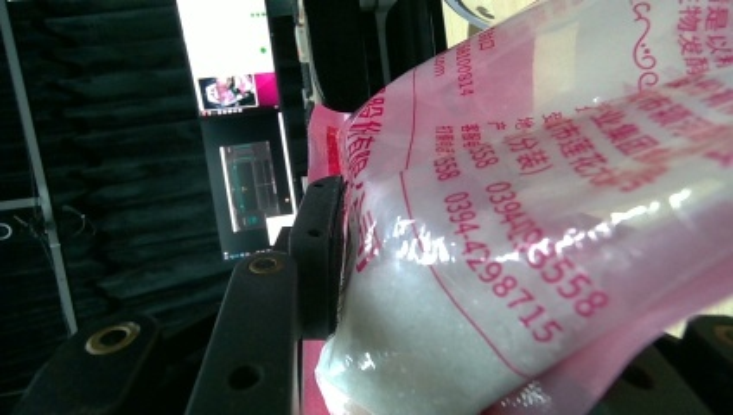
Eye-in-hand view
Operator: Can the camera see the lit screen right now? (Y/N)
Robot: Y.
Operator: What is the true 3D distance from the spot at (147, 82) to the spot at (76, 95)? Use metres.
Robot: 0.42 metres.
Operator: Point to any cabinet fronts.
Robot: I can't tell, because I don't see any cabinet fronts.
